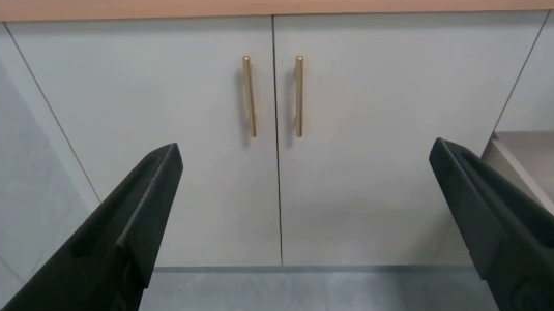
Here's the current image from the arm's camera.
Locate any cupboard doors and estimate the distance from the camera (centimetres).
x=368, y=132, 63.3 centimetres
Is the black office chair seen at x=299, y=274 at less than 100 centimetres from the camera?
There isn't a black office chair in this view.
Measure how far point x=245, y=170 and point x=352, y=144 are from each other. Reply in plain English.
Straight-line distance, point x=245, y=170 to point x=352, y=144: 22.2 centimetres.
